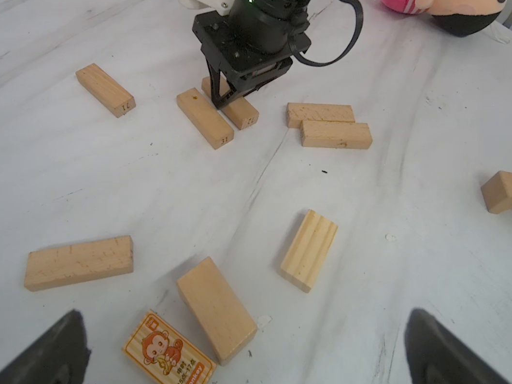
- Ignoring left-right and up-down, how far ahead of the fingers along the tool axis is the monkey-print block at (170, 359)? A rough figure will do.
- 7cm
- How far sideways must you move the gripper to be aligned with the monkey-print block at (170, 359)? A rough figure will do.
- 5cm to the left
